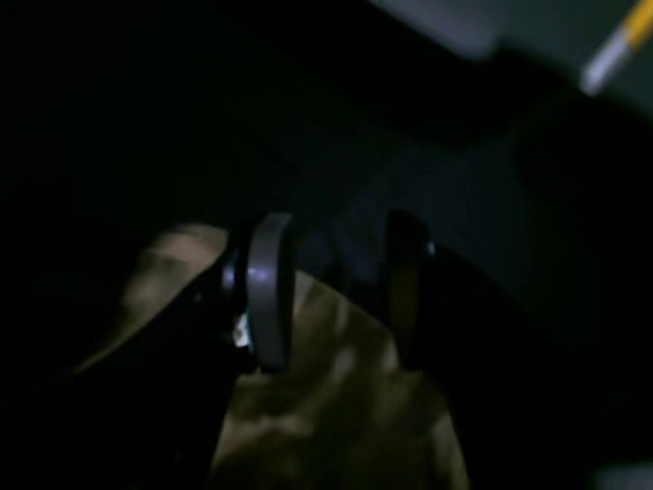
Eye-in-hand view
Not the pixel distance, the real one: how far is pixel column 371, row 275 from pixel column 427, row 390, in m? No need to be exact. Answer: Somewhere around 0.09 m.
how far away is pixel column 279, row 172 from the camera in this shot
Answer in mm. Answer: Looks like 318 mm.
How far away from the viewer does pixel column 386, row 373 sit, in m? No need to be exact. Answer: 0.26 m or so.
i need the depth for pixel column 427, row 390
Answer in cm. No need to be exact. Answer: Pixel column 427, row 390 sits about 25 cm away.
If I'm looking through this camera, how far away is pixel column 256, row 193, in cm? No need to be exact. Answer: Approximately 31 cm.
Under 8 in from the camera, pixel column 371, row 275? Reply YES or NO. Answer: NO
